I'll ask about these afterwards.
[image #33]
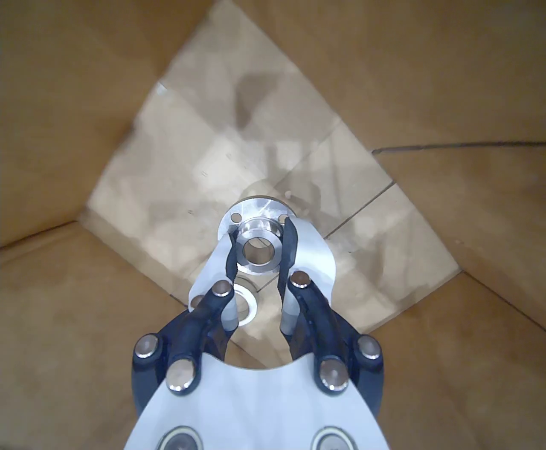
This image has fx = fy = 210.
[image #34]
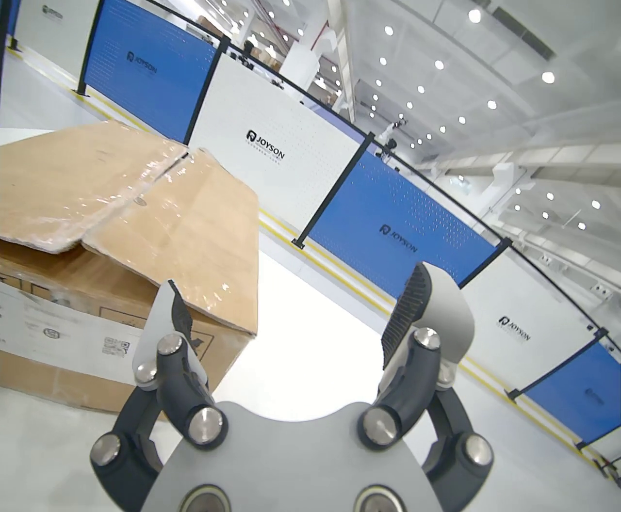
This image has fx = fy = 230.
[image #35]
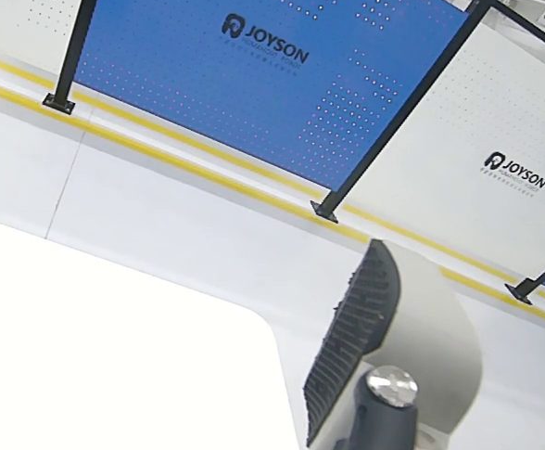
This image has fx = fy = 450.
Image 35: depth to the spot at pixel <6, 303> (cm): 32.1
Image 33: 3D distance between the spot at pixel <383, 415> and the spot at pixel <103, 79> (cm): 29.7
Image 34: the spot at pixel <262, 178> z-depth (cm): 225.0
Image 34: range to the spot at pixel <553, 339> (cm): 205.4
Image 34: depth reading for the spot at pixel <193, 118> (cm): 213.7
